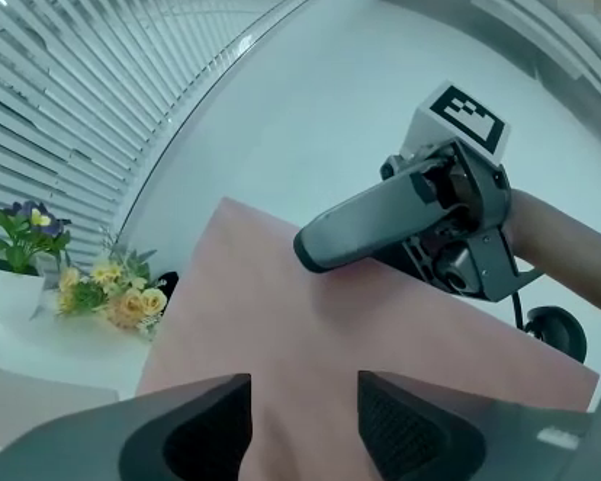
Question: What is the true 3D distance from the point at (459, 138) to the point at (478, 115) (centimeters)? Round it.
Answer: Approx. 4 cm

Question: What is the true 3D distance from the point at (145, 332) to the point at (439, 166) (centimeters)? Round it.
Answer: Approx. 42 cm

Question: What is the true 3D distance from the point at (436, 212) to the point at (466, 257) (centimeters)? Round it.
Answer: Approx. 5 cm

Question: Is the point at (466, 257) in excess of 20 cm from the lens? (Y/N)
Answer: N

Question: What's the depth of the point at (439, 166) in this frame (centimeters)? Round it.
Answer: Approx. 11 cm

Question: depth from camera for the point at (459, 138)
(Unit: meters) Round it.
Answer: Approx. 0.11 m

